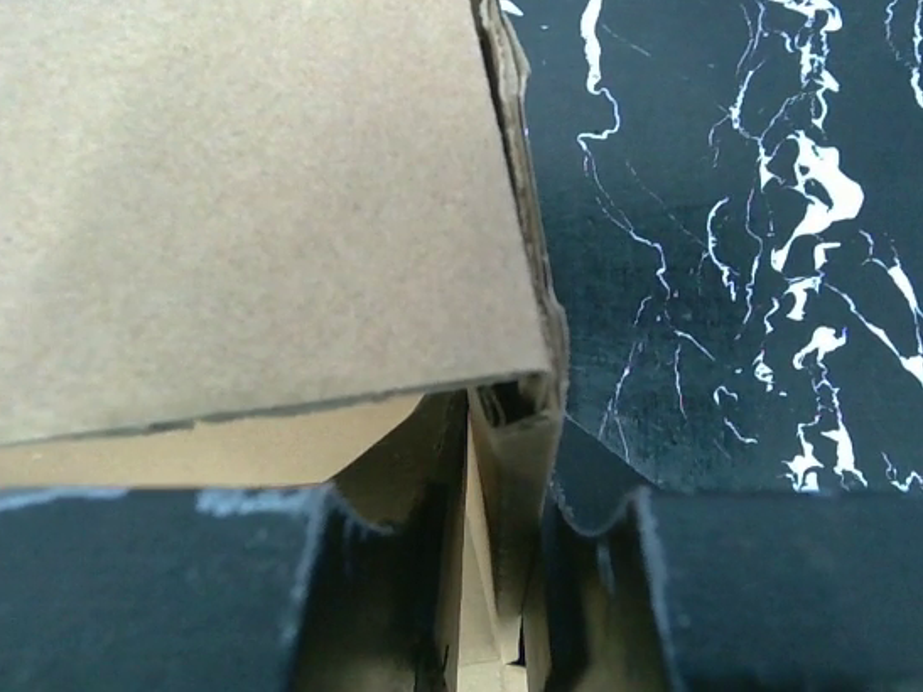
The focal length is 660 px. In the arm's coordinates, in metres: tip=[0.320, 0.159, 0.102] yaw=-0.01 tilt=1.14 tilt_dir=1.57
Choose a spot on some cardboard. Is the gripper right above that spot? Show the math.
Cardboard: pixel (245, 215)
Spot straight below the gripper: (490, 380)
Offset right in the picture: about -0.025 m
Offset up in the picture: about 0.007 m
Picture right, in the arm's axes = (cos(yaw), sin(yaw)) = (cos(-0.01), sin(-0.01)) = (1.000, -0.010)
Picture up, in the arm's axes = (-sin(yaw), cos(yaw)) = (0.010, 1.000)
Move = offset right * picture right + offset up * picture up = -0.025 * (1.000, -0.010) + 0.007 * (0.010, 1.000) = (-0.025, 0.007) m
Goal = tip + move = (0.320, 0.159) + (-0.025, 0.007) = (0.295, 0.166) m
Distance to move = sqrt((-0.025)^2 + 0.007^2) = 0.026 m
Lined up (within 0.02 m)? 0.026 >= 0.02, so no
